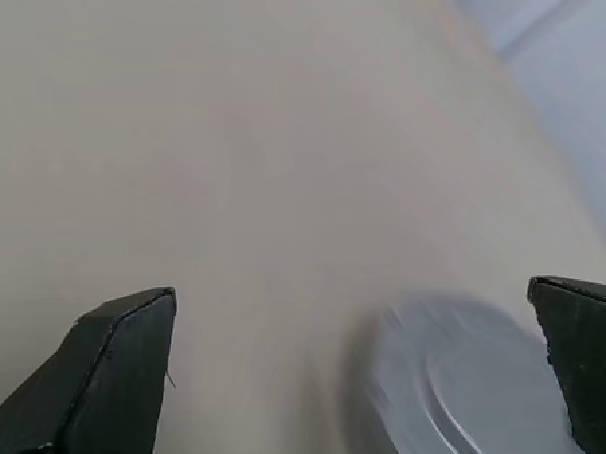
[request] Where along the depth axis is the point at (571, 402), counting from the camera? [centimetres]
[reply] The camera is 9.0 centimetres from the point at (571, 402).
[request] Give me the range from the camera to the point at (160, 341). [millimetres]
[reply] The camera is 92 millimetres from the point at (160, 341).
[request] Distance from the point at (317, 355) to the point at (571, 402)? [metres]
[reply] That's roughly 0.098 metres.
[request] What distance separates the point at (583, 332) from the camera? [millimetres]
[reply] Depth: 86 millimetres.
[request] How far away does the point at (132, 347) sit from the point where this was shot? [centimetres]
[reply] I'd estimate 7.8 centimetres.
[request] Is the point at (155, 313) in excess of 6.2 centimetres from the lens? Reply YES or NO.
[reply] YES.
